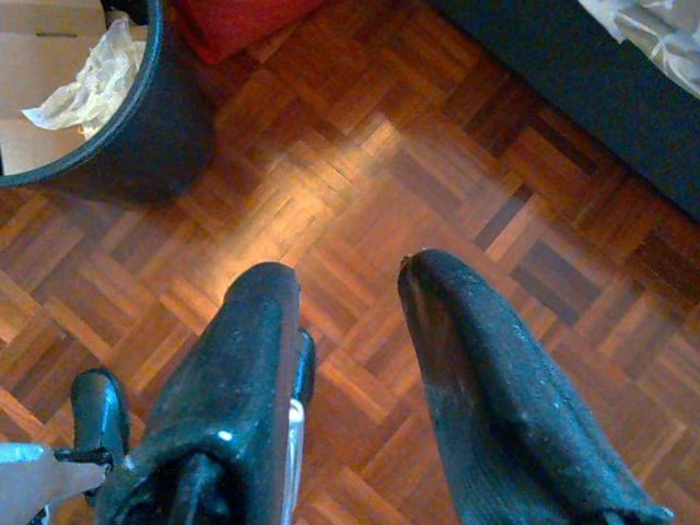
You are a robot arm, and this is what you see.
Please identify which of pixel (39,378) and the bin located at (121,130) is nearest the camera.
bin located at (121,130)
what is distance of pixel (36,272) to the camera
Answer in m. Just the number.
0.669
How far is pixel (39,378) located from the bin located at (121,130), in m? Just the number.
0.486
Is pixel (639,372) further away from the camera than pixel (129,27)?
yes
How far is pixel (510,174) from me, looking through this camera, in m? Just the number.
0.677
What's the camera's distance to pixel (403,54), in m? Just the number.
0.672
